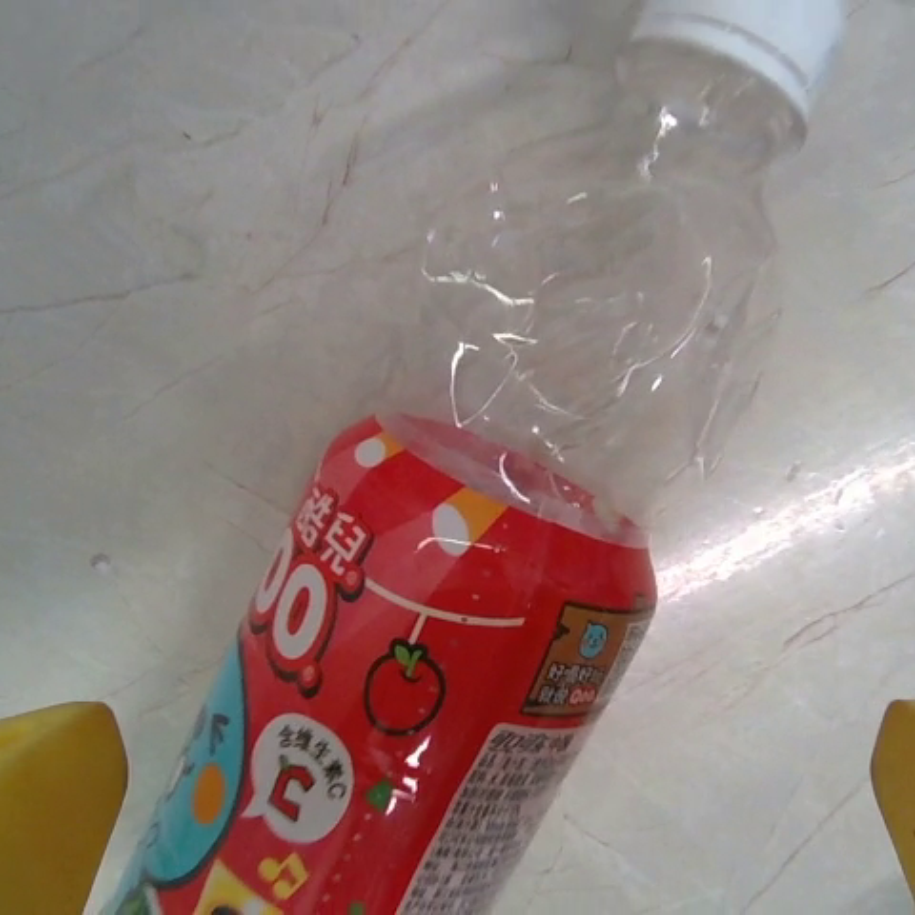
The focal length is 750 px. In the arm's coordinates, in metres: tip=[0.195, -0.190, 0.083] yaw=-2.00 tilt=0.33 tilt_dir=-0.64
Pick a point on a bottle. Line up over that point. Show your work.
Bottle: pixel (454, 601)
Going straight down, the gripper lands at: (496, 726)
Offset right in the image ≈ -0.004 m
Offset up in the image ≈ 0.017 m
Image right, in the arm's axes = (cos(yaw), sin(yaw)) = (cos(-2.00), sin(-2.00)) = (-0.416, -0.909)
Image up, in the arm's axes = (-sin(yaw), cos(yaw)) = (0.909, -0.416)
Move = offset right * image right + offset up * image up = -0.004 * (-0.416, -0.909) + 0.017 * (0.909, -0.416) = (0.017, -0.003) m
Target = tip + move = (0.195, -0.190) + (0.017, -0.003) = (0.212, -0.193) m
Length of the move = sqrt(0.017^2 + (-0.003)^2) = 0.017 m
Lined up before moving (within 0.02 m)? 0.017 < 0.02, so yes
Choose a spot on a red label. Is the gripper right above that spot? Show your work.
Red label: pixel (437, 639)
Going straight down, the gripper lands at: (496, 726)
Offset right in the image ≈ -0.006 m
Offset up in the image ≈ 0.011 m
Image right, in the arm's axes = (cos(yaw), sin(yaw)) = (cos(-2.00), sin(-2.00)) = (-0.416, -0.909)
Image up, in the arm's axes = (-sin(yaw), cos(yaw)) = (0.909, -0.416)
Move = offset right * image right + offset up * image up = -0.006 * (-0.416, -0.909) + 0.011 * (0.909, -0.416) = (0.012, 0.001) m
Target = tip + move = (0.195, -0.190) + (0.012, 0.001) = (0.207, -0.189) m
Length of the move = sqrt(0.012^2 + 0.001^2) = 0.012 m
Lined up (within 0.02 m)? 0.012 < 0.02, so yes
